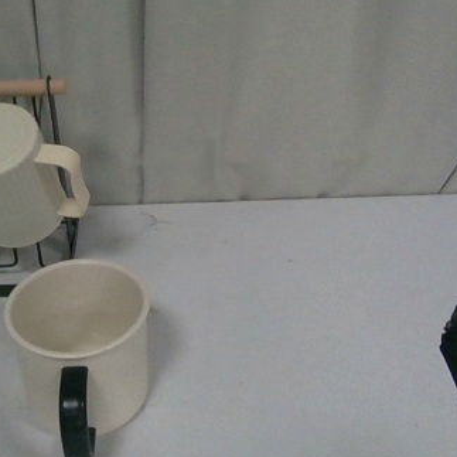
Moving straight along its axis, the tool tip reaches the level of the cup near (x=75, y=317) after 258 mm.
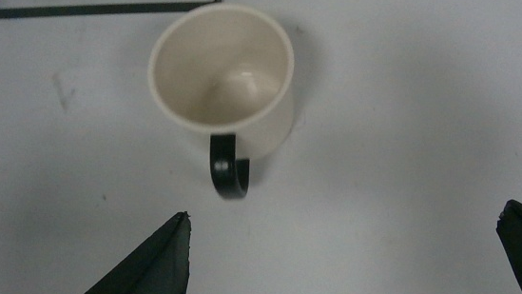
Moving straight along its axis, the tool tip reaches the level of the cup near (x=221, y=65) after 234 mm.
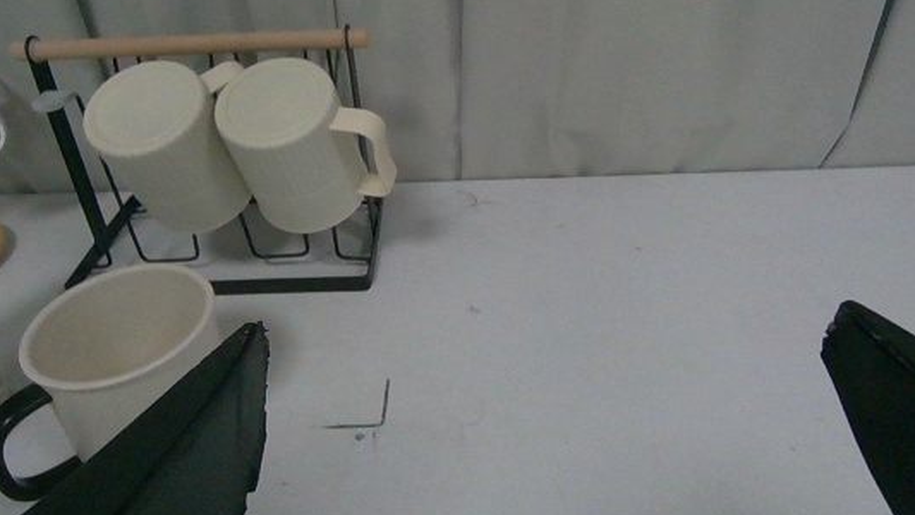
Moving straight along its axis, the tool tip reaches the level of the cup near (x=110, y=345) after 218 mm.
